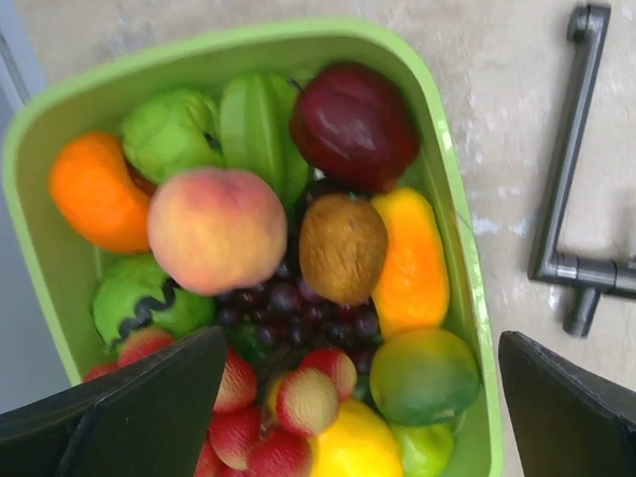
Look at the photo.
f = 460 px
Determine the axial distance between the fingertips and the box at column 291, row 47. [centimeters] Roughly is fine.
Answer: 19 cm
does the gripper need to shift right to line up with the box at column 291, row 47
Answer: No
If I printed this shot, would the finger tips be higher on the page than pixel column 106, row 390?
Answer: Yes
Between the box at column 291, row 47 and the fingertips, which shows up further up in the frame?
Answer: The box at column 291, row 47
